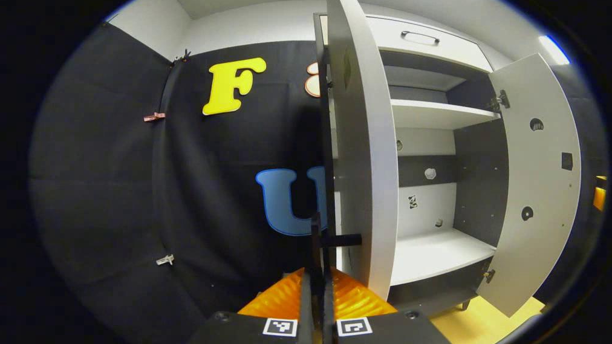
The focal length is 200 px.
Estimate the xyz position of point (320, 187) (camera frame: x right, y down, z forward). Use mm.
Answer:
(56, 71, 762)

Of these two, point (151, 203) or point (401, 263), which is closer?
point (401, 263)

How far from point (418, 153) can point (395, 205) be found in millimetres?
648

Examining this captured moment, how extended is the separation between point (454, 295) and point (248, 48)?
151.7 cm

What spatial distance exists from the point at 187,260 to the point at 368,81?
3.323 ft

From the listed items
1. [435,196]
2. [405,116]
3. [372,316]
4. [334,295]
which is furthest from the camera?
[435,196]

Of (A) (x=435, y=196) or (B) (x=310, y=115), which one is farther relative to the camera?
(B) (x=310, y=115)

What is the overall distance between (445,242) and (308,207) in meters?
0.556

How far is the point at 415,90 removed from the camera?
602mm

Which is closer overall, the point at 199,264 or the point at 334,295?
the point at 334,295

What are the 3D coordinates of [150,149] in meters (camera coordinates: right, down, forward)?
(-0.673, -0.116, 0.630)

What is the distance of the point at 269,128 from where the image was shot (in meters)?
0.756

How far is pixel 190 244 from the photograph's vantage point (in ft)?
2.358

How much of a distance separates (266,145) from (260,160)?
0.073 m

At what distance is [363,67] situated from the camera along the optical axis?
0.302 ft

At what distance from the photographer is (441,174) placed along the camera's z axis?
611mm

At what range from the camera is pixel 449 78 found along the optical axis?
17.34 inches

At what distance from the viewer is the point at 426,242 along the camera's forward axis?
0.547 m

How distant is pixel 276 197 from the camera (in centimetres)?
76.5

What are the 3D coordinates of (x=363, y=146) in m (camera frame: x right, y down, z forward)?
(0.033, -0.017, 0.107)

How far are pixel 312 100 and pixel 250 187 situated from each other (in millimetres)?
481

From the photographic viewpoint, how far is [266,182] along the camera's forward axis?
2.500 feet

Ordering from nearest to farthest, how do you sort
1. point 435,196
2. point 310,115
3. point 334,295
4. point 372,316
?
point 372,316
point 334,295
point 435,196
point 310,115
